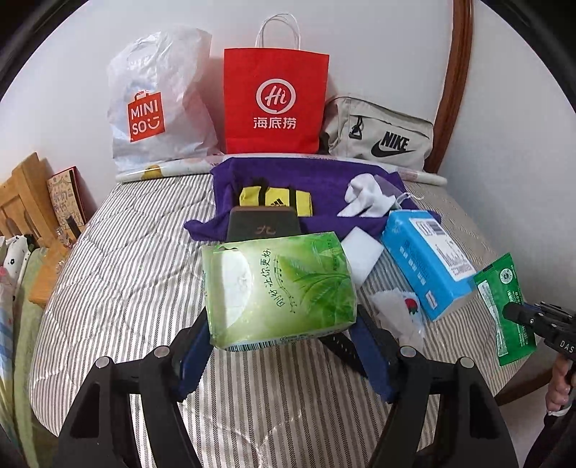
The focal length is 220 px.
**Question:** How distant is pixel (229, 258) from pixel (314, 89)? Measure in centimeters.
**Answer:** Somewhere around 47.0 centimeters.

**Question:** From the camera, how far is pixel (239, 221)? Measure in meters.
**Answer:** Looks like 0.234 meters.

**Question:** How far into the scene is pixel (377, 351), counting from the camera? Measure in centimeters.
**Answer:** Maybe 7.6 centimeters.

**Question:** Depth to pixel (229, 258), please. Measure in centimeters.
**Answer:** Somewhere near 10.5 centimeters.

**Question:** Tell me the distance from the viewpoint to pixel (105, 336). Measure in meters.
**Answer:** About 0.176 meters.

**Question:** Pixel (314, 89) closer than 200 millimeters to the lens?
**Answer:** No.

